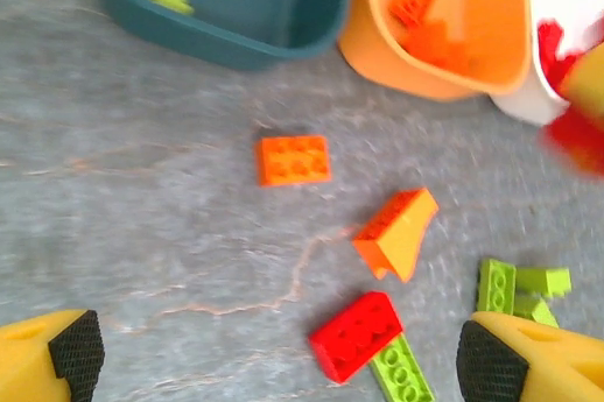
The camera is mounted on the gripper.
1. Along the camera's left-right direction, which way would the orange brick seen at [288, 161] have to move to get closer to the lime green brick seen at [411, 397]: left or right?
Right
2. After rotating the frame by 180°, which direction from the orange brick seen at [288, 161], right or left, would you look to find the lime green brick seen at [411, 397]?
Left
